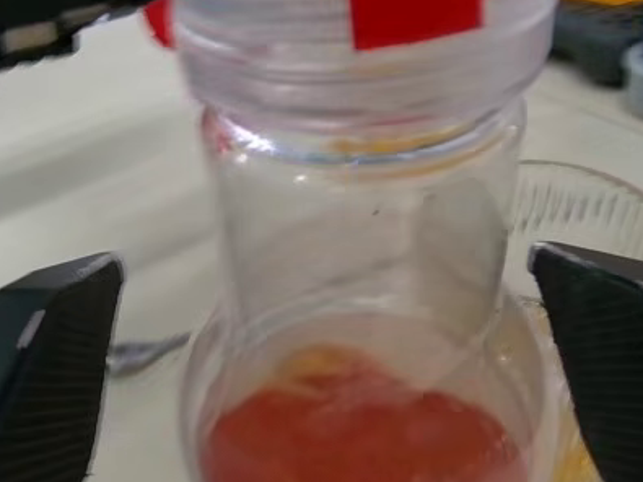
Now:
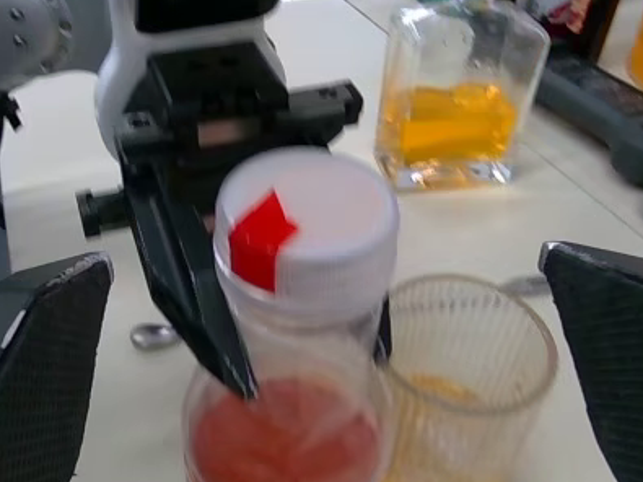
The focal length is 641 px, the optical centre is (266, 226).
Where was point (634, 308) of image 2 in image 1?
on the gripper
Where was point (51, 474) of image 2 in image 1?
on the gripper
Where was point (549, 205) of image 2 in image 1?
[530, 123]
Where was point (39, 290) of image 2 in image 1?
on the gripper
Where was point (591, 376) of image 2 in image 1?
on the gripper
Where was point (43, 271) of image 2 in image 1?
on the gripper
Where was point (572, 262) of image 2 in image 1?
on the gripper
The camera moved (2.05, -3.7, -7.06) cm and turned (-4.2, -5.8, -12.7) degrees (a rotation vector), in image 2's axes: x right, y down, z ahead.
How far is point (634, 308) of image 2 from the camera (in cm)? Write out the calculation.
In image 1: it moves with the camera, so can't triangulate
Depth ≈ 7.8 cm
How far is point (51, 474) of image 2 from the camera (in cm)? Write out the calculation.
In image 1: it moves with the camera, so can't triangulate
Depth ≈ 7.7 cm
